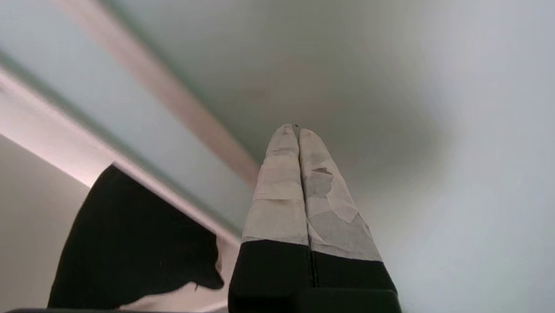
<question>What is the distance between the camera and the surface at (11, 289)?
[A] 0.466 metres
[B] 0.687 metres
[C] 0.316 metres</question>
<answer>B</answer>
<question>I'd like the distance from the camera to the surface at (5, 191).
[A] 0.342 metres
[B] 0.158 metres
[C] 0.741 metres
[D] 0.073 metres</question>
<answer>C</answer>
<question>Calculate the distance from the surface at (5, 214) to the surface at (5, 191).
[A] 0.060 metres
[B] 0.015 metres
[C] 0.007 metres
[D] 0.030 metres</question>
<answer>A</answer>
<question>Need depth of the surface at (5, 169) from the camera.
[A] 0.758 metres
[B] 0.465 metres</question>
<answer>A</answer>
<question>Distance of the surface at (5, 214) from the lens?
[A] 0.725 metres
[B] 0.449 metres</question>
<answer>A</answer>
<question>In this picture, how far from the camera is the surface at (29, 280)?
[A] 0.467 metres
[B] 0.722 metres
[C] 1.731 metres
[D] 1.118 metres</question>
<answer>B</answer>
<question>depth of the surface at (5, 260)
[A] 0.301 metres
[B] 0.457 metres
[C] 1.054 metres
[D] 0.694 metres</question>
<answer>D</answer>
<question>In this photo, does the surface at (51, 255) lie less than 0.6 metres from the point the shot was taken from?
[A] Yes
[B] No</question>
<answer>B</answer>
